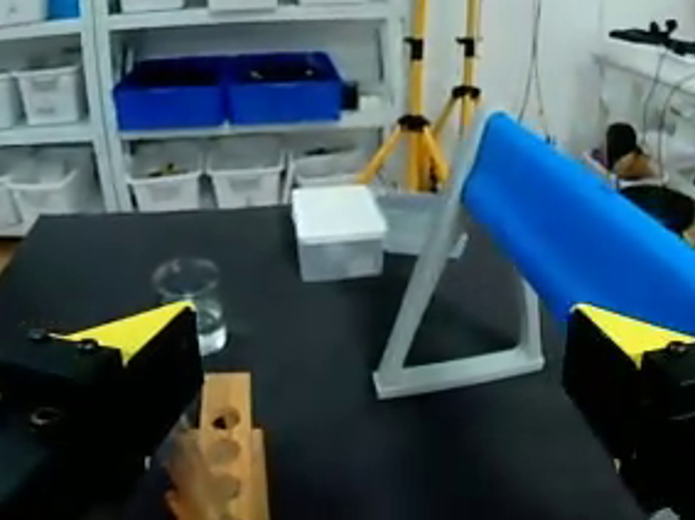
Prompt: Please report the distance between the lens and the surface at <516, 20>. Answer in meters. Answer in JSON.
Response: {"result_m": 2.27}

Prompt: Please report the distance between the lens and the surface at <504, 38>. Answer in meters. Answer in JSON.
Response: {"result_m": 2.30}

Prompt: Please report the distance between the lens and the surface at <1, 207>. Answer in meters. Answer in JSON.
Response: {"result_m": 1.85}

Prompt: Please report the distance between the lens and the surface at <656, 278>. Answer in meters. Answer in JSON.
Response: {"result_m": 0.18}

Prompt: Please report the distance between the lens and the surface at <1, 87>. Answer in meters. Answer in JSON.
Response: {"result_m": 1.64}

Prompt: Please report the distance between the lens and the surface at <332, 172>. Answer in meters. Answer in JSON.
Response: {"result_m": 2.17}

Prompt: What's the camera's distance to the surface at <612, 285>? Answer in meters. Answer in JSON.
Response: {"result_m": 0.21}

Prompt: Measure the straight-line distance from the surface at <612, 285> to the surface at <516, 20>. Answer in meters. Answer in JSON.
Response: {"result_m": 2.48}

